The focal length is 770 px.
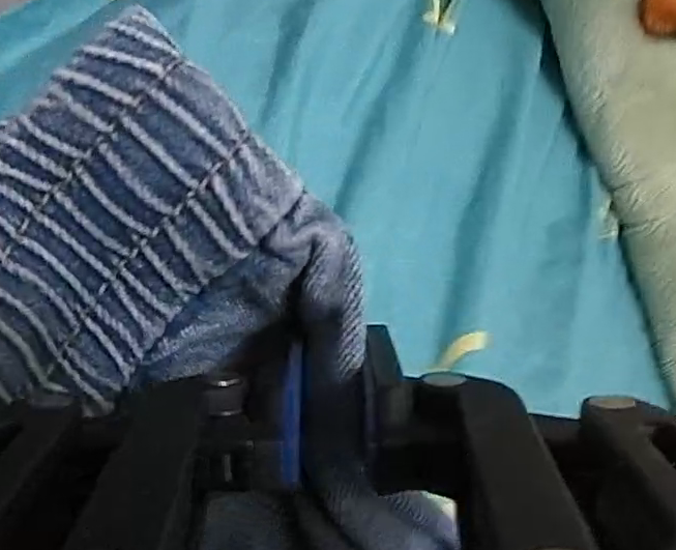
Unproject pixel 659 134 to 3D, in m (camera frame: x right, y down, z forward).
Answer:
(0.174, -0.072, 0.384)

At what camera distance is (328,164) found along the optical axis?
280 millimetres

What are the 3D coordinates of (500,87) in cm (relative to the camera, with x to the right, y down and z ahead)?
(8.1, -9.2, 36.9)

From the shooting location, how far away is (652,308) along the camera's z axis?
1.347ft

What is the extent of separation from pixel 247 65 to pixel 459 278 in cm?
12.1

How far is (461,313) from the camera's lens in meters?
0.31

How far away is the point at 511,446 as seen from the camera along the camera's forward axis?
8.8 centimetres

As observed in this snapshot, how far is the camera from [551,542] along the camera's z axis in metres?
0.07

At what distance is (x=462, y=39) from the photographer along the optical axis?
1.171 ft

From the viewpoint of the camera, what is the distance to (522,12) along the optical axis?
0.40m

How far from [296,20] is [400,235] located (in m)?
0.10

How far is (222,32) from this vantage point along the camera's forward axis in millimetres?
276

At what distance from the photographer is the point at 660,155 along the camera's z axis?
0.39 meters

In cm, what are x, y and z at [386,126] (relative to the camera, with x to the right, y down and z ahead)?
(1.9, -5.8, 30.1)
